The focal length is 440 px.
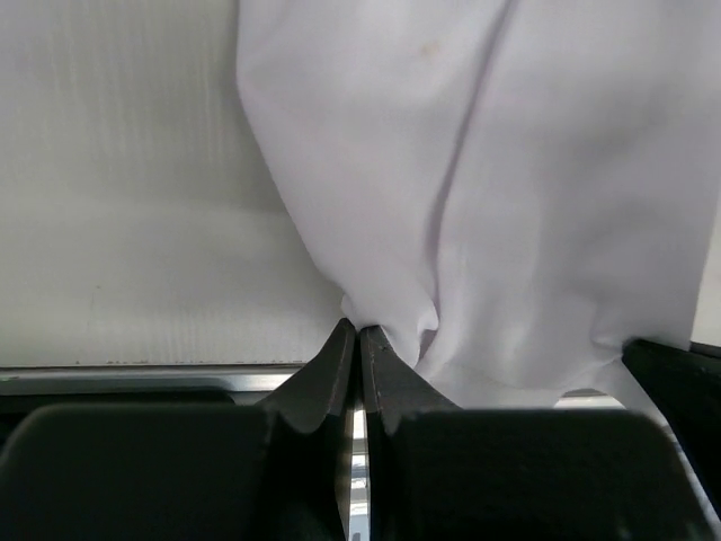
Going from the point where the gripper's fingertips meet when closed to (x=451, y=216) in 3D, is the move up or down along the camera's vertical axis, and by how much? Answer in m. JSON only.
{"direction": "up", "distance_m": 0.042}

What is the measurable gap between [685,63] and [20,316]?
282mm

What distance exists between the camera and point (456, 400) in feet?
0.63

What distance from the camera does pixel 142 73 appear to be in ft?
0.49

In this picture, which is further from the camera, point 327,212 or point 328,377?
point 327,212

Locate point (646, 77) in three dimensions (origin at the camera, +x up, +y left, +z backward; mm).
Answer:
(80, -117, -169)

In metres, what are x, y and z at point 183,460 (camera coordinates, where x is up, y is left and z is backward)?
(-0.013, 0.012, -0.031)

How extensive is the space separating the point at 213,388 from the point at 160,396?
22 mm

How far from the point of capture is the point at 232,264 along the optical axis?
177mm

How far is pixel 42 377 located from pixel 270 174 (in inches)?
5.02

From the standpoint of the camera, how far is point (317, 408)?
75 millimetres

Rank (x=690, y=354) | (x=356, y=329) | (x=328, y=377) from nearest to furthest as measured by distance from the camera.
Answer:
(x=328, y=377), (x=356, y=329), (x=690, y=354)

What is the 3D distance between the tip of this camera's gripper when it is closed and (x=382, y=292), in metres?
0.03

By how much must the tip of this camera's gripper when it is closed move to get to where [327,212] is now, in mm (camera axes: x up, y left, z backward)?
(42, 8, -11)

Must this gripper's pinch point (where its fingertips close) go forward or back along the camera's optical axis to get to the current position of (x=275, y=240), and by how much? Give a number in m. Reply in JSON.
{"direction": "forward", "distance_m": 0.027}

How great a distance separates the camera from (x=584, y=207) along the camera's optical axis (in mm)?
180

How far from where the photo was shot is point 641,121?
0.571 ft

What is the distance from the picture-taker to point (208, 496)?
1.15 inches

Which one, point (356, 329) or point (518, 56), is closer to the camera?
point (356, 329)

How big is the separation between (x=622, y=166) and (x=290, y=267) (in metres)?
0.14

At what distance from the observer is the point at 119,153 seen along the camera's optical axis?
157 millimetres

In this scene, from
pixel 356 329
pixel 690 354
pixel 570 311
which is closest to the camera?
pixel 356 329

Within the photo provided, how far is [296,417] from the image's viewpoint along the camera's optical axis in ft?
0.23

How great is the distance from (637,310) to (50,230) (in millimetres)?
241

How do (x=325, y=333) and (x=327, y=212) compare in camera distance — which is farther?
(x=325, y=333)

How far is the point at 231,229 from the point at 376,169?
61 mm

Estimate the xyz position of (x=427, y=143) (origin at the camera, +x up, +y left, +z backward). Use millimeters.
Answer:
(51, -28, -164)
